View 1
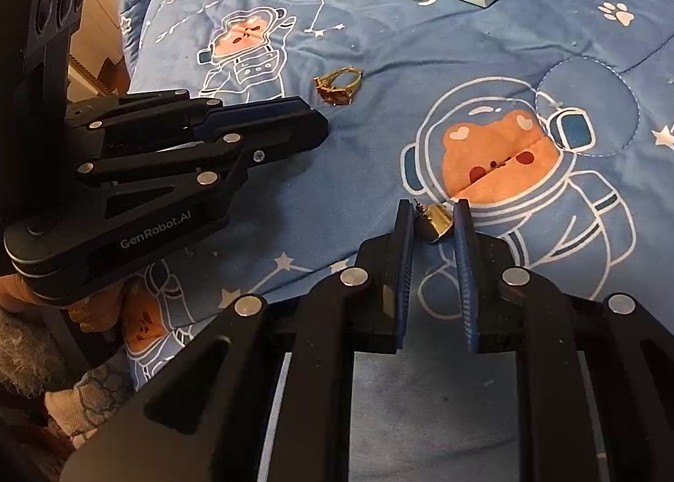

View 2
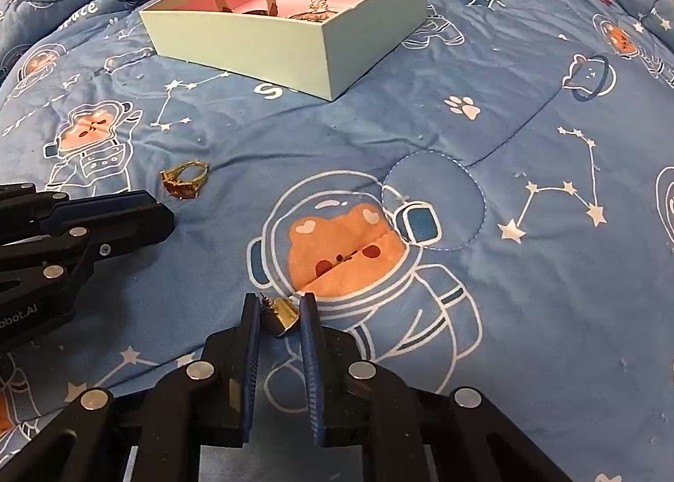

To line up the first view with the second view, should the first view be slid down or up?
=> Down
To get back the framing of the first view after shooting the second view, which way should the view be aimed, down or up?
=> Down
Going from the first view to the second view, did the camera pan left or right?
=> Right
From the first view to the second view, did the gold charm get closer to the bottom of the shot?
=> Yes
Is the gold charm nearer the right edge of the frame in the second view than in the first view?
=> No
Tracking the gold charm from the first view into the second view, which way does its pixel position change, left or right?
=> Left
